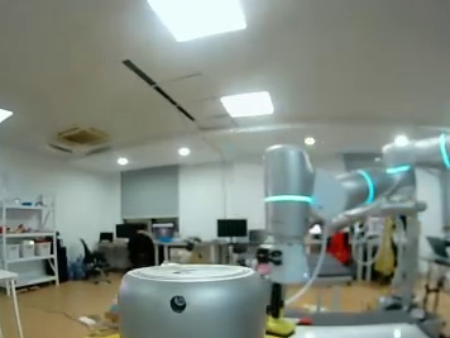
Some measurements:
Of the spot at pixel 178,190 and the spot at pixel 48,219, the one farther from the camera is the spot at pixel 178,190.
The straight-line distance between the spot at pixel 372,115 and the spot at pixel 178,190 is 3.84m.
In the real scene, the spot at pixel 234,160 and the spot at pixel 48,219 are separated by 3.79m, point to point.
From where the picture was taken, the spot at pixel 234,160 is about 5.24m away.
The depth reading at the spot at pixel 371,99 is 3.09m.
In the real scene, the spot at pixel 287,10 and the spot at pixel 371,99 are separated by 1.90m, point to point.
